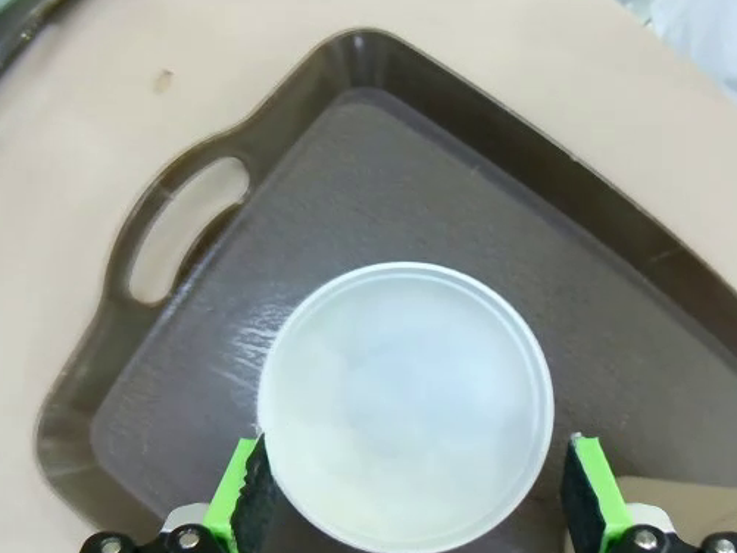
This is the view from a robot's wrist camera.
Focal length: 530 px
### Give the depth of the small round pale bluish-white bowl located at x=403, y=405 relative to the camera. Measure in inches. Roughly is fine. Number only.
9

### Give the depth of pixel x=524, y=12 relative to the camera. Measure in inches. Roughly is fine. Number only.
12

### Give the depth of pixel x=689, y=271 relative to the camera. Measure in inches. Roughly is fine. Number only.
10

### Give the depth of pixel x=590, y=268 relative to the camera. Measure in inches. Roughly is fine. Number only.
10

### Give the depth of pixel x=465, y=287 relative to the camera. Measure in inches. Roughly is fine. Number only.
8

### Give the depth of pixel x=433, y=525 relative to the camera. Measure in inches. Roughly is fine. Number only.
8

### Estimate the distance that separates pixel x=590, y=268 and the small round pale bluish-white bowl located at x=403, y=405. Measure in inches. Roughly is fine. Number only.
5

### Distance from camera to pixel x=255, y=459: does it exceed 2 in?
Yes

